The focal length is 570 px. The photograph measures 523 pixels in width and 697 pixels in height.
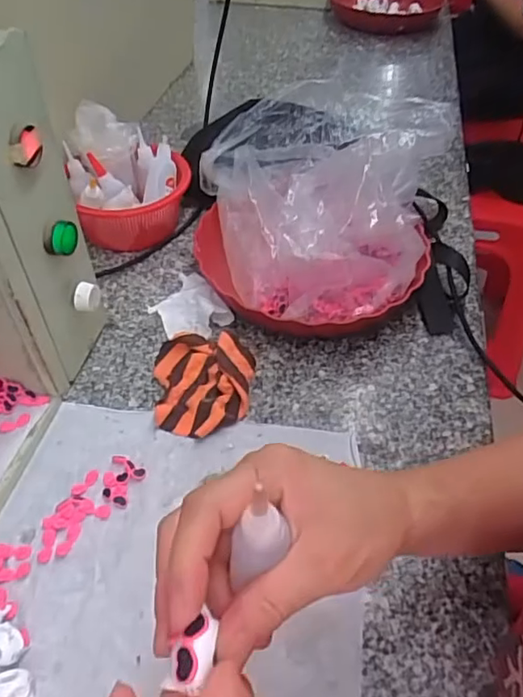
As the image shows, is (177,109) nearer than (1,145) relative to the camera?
No

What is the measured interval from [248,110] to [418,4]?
811 millimetres

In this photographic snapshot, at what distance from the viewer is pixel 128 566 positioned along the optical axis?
0.421 metres

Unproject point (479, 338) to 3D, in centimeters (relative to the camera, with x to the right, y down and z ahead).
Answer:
(22.4, -1.1, 57.8)

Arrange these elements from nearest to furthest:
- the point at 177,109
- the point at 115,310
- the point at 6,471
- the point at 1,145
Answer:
1. the point at 1,145
2. the point at 6,471
3. the point at 115,310
4. the point at 177,109

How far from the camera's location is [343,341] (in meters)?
0.572

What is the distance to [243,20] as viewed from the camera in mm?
1118

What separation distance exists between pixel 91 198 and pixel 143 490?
1.041 feet

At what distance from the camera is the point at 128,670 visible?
37.5cm

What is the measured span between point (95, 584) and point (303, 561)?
0.793ft

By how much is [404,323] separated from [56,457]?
1.168ft

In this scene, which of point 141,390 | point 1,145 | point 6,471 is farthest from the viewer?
point 141,390

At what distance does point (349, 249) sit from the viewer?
52.1 cm

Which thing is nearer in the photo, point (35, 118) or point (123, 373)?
point (35, 118)

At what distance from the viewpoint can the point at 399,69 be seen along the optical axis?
1037mm

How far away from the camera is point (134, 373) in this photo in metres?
0.544

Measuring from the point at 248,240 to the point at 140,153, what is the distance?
0.631 feet

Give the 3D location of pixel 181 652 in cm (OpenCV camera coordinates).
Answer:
(-2.9, 11.0, 21.3)

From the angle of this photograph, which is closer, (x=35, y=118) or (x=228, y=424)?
(x=35, y=118)

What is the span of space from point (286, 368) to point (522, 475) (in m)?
0.261

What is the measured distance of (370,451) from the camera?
486 mm

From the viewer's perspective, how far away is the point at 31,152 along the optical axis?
393mm

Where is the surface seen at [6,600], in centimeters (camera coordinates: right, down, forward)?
(-17.6, 17.3, 40.6)
